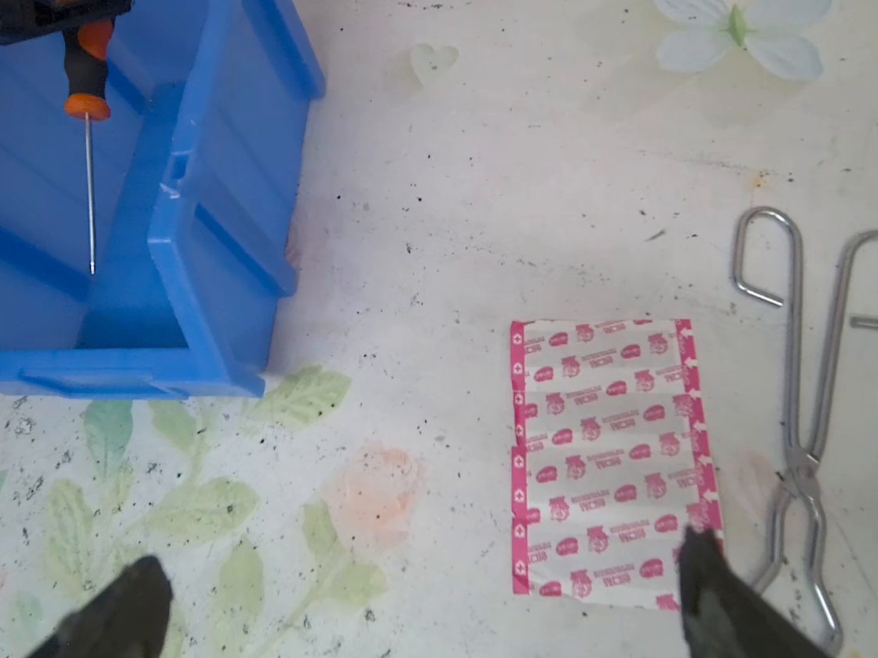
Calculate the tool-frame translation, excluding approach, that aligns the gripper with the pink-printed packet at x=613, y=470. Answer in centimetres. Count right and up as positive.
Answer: [8.7, -9.1]
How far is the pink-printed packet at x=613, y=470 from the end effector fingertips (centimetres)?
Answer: 17.0
